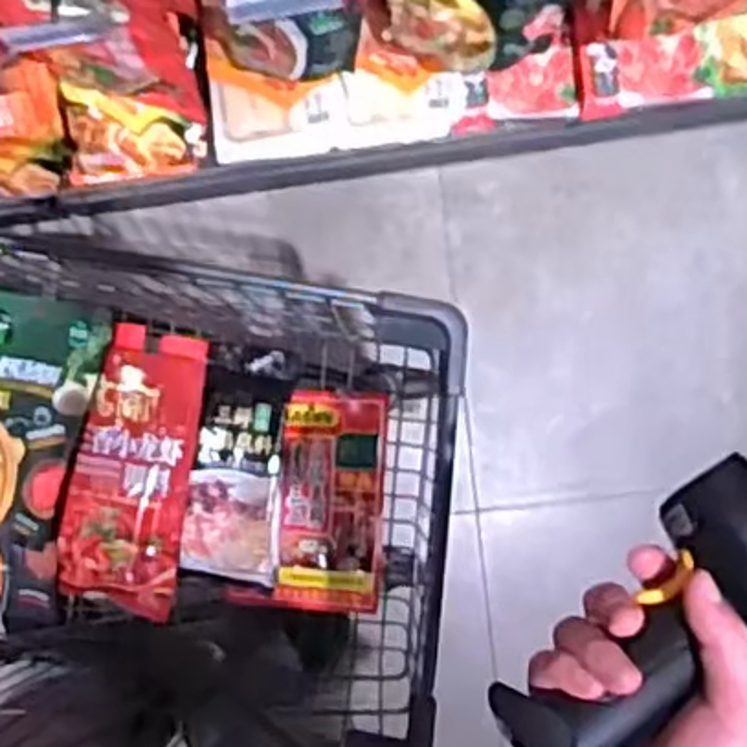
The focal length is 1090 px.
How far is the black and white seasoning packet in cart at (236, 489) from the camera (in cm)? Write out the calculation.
Edge pixels: (256, 360), (237, 586)
Actual size ≈ 22.0 cm
Size in the image = √((256 − 237)² + (586 − 360)²) = 227 px
Distance = focal length × actual size ÷ size in the image = 1090 × 22.0 ÷ 227 = 105.6 cm
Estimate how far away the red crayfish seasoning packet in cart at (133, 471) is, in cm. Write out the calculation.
Edge pixels: (152, 331), (111, 605)
Actual size ≈ 27.7 cm
Size in the image = √((152 − 111)² + (605 − 331)²) = 277 px
Distance = focal length × actual size ÷ size in the image = 1090 × 27.7 ÷ 277 = 109.0 cm
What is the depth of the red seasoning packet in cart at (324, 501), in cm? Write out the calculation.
Edge pixels: (337, 390), (325, 611)
Actual size ≈ 21.3 cm
Size in the image = √((337 − 325)² + (611 − 390)²) = 221 px
Distance = focal length × actual size ÷ size in the image = 1090 × 21.3 ÷ 221 = 105.1 cm
